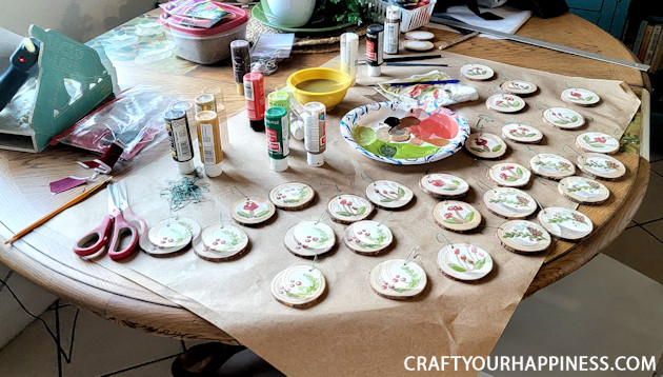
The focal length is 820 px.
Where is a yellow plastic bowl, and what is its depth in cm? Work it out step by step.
Pixel: (320, 96)
Edges: (287, 84), (347, 87)
Span in pixels = sqrt((347 - 287)^2 + (87 - 84)^2) = 60 px
Physical span: about 10.6 cm
Depth = focal length * physical span / span in pixels = 820 * 10.6 / 60 = 144.9 cm
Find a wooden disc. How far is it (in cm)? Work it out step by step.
Pixel: (398, 279)
Edges: (368, 278), (427, 280)
Span in pixels = sqrt((427 - 368)^2 + (280 - 278)^2) = 59 px
Physical span: about 7.7 cm
Depth = focal length * physical span / span in pixels = 820 * 7.7 / 59 = 107.0 cm
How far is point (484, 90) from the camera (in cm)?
150.2
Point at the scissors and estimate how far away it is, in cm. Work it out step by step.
Pixel: (118, 226)
Edges: (86, 256), (125, 186)
Span in pixels = sqrt((125 - 86)^2 + (256 - 186)^2) = 80 px
Physical span: about 11.1 cm
Depth = focal length * physical span / span in pixels = 820 * 11.1 / 80 = 113.8 cm
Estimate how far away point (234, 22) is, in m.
1.593
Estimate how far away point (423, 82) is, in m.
1.516
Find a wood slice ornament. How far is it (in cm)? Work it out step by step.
Pixel: (173, 250)
Edges: (143, 251), (199, 225)
Span in pixels = sqrt((199 - 143)^2 + (251 - 225)^2) = 62 px
Physical span: about 8.3 cm
Depth = focal length * physical span / span in pixels = 820 * 8.3 / 62 = 109.8 cm
